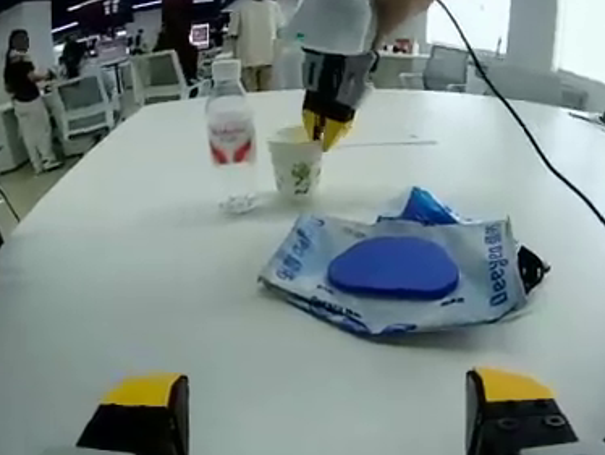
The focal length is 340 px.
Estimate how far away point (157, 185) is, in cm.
47.0
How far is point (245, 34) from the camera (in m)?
2.415
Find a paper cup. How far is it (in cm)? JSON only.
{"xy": [293, 153], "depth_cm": 37.8}
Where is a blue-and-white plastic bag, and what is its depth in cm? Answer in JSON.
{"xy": [484, 250], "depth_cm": 26.4}
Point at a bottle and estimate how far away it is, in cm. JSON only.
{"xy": [228, 112], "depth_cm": 33.8}
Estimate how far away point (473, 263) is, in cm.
26.2
